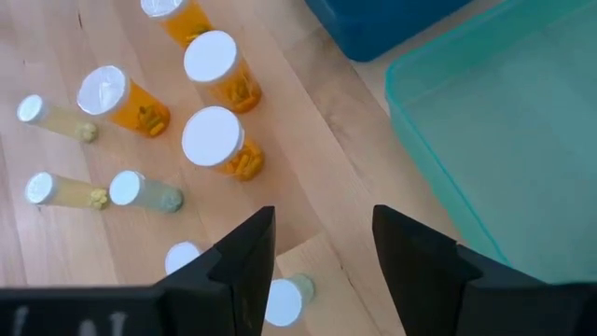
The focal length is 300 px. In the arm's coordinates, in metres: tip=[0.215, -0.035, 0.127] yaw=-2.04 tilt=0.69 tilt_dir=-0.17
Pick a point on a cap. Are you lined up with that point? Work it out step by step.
Cap: at (215, 132)
Spot straight below the gripper: (352, 241)
Error right in the image ≈ -0.084 m
Error up in the image ≈ 0.069 m
Image right, in the arm's axes = (cos(yaw), sin(yaw)) = (cos(-2.04), sin(-2.04)) = (-0.452, -0.892)
Image up, in the arm's axes = (-sin(yaw), cos(yaw)) = (0.892, -0.452)
Move = error right × image right + error up × image up = -0.084 × (-0.452, -0.892) + 0.069 × (0.892, -0.452) = (0.100, 0.044) m
Goal = tip + move = (0.215, -0.035) + (0.100, 0.044) = (0.315, 0.009) m
Distance to move = √(0.100² + 0.044²) = 0.109 m
Lined up (within 0.02 m)? 0.109 ≥ 0.02, so no
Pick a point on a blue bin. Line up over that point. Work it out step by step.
Blue bin: at (369, 24)
Spot straight below the gripper: (352, 241)
Error right in the image ≈ 0.023 m
Error up in the image ≈ 0.149 m
Image right, in the arm's axes = (cos(yaw), sin(yaw)) = (cos(-2.04), sin(-2.04)) = (-0.452, -0.892)
Image up, in the arm's axes = (-sin(yaw), cos(yaw)) = (0.892, -0.452)
Move = error right × image right + error up × image up = 0.023 × (-0.452, -0.892) + 0.149 × (0.892, -0.452) = (0.123, -0.088) m
Goal = tip + move = (0.215, -0.035) + (0.123, -0.088) = (0.338, -0.123) m
Distance to move = √(0.123² + (-0.088)²) = 0.151 m
Already lined up (within 0.02 m)? 0.151 ≥ 0.02, so no
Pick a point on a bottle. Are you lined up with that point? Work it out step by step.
Bottle: at (113, 98)
Spot straight below the gripper: (352, 241)
Error right in the image ≈ -0.175 m
Error up in the image ≈ 0.106 m
Image right, in the arm's axes = (cos(yaw), sin(yaw)) = (cos(-2.04), sin(-2.04)) = (-0.452, -0.892)
Image up, in the arm's axes = (-sin(yaw), cos(yaw)) = (0.892, -0.452)
Move = error right × image right + error up × image up = -0.175 × (-0.452, -0.892) + 0.106 × (0.892, -0.452) = (0.174, 0.108) m
Goal = tip + move = (0.215, -0.035) + (0.174, 0.108) = (0.389, 0.073) m
Distance to move = √(0.174² + 0.108²) = 0.205 m
Lined up (within 0.02 m)? 0.205 ≥ 0.02, so no
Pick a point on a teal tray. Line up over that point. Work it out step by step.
Teal tray: at (492, 92)
Spot straight below the gripper: (352, 241)
Error right in the image ≈ 0.113 m
Error up in the image ≈ 0.112 m
Image right, in the arm's axes = (cos(yaw), sin(yaw)) = (cos(-2.04), sin(-2.04)) = (-0.452, -0.892)
Image up, in the arm's axes = (-sin(yaw), cos(yaw)) = (0.892, -0.452)
Move = error right × image right + error up × image up = 0.113 × (-0.452, -0.892) + 0.112 × (0.892, -0.452) = (0.049, -0.151) m
Goal = tip + move = (0.215, -0.035) + (0.049, -0.151) = (0.264, -0.186) m
Distance to move = √(0.049² + (-0.151)²) = 0.159 m
Already lined up (within 0.02 m)? 0.159 ≥ 0.02, so no
